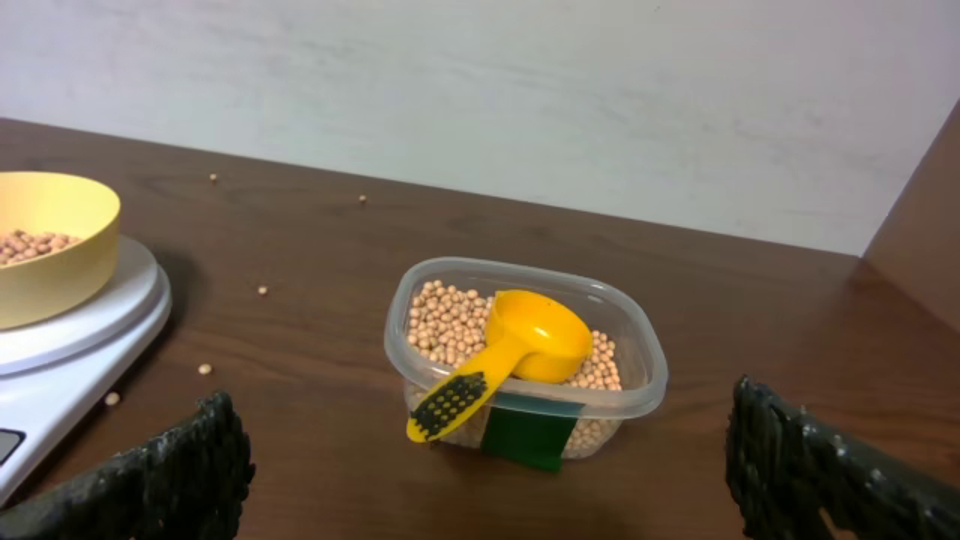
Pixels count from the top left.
To get my fingers lined up with the yellow scoop at [537, 350], which way and how far do I move sideways (millimetres)? Tell me briefly. Answer: Probably 33 mm to the right.
Should the end effector go left or right so it's aligned with the bowl at [57, 203]? Tell me briefly. Answer: From what I can see, left.
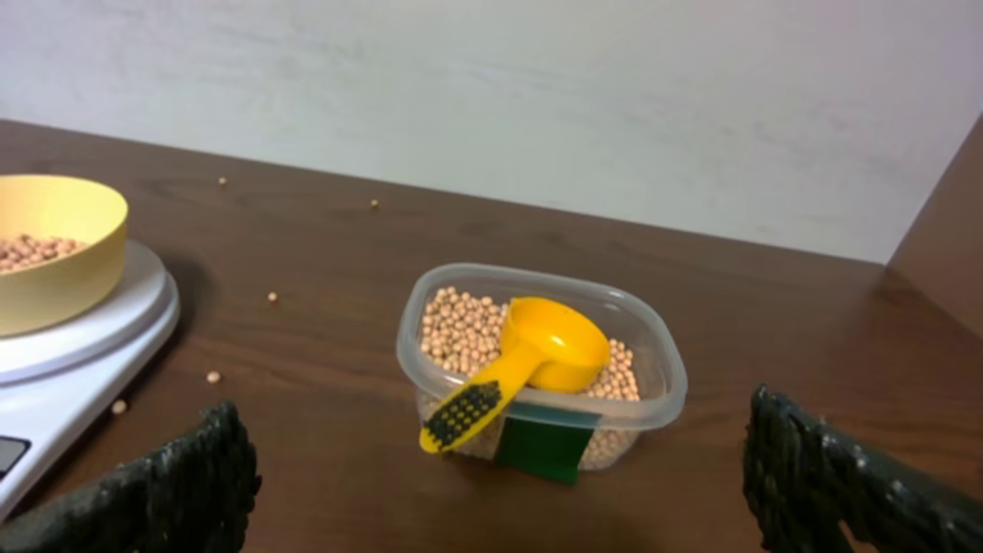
To get my fingers lined up with the container at [630, 321], which way and how far do I move sideways (millimetres)? Tell me briefly. Answer: Probably 93 mm to the right.
Should the end effector go left or right so it's aligned with the bowl at [52, 206]? Tell me briefly. Answer: From what I can see, left.
